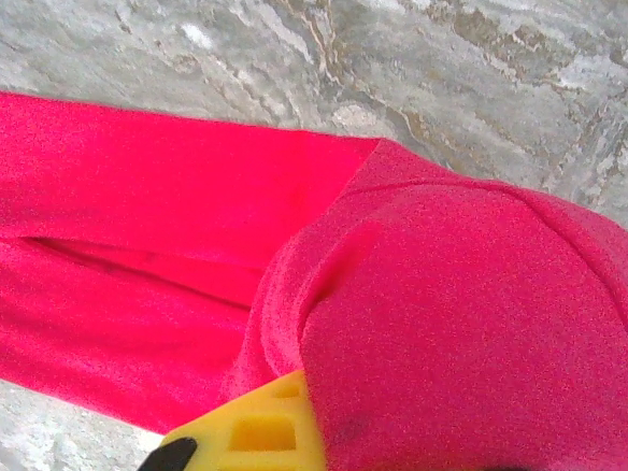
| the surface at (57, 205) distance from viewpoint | 33.5 cm |
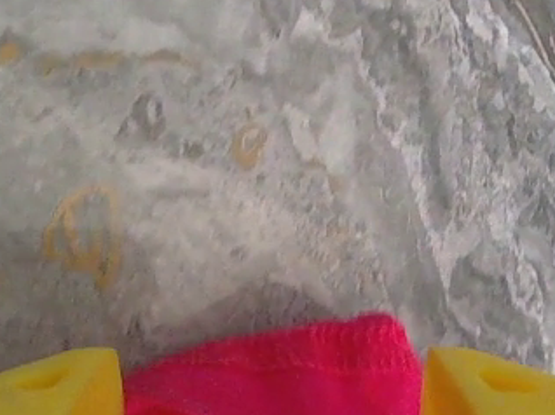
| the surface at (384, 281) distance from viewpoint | 15.1 cm |
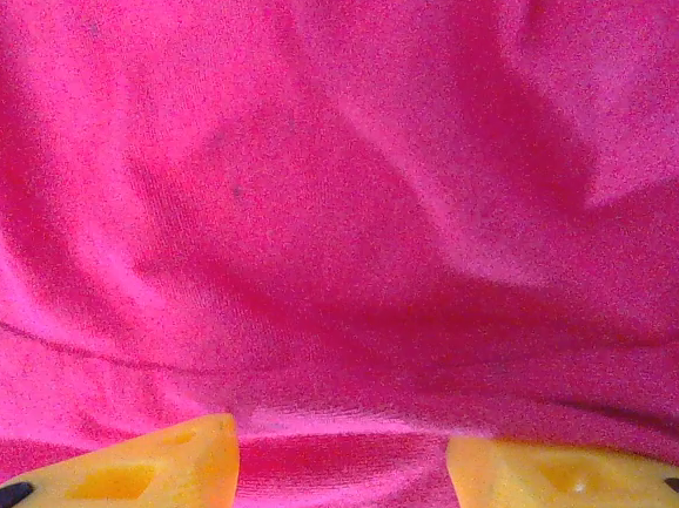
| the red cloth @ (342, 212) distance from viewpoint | 8.7 cm |
